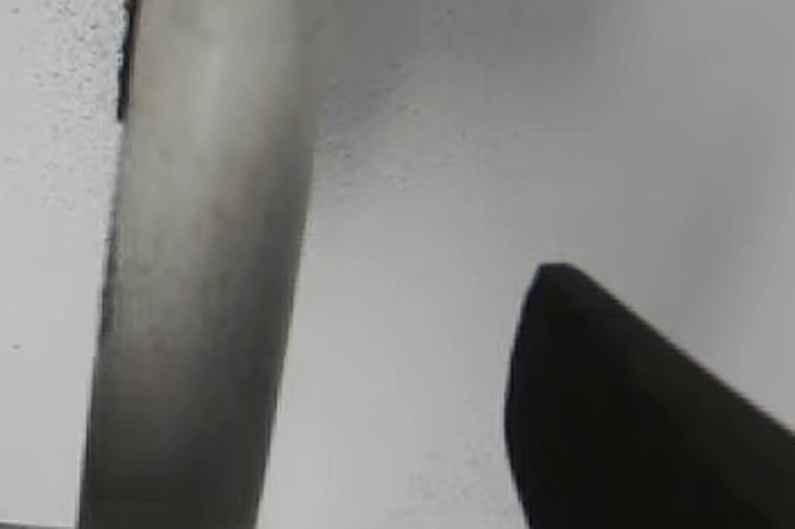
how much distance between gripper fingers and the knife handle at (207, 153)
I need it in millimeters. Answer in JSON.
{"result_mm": 32}
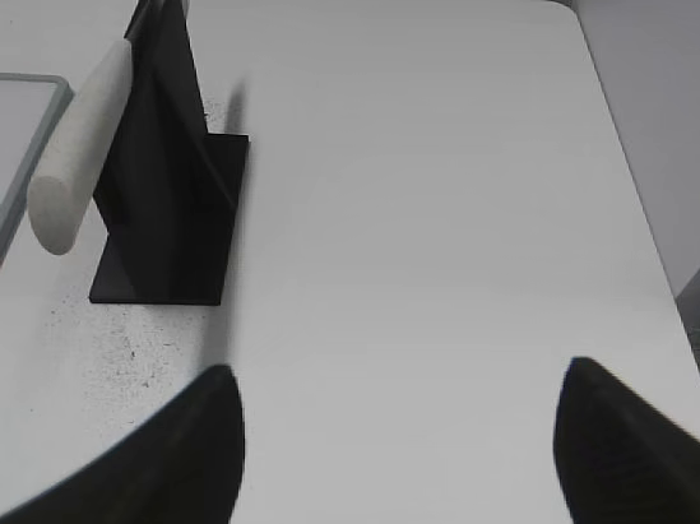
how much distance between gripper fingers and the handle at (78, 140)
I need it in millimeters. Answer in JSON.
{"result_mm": 218}
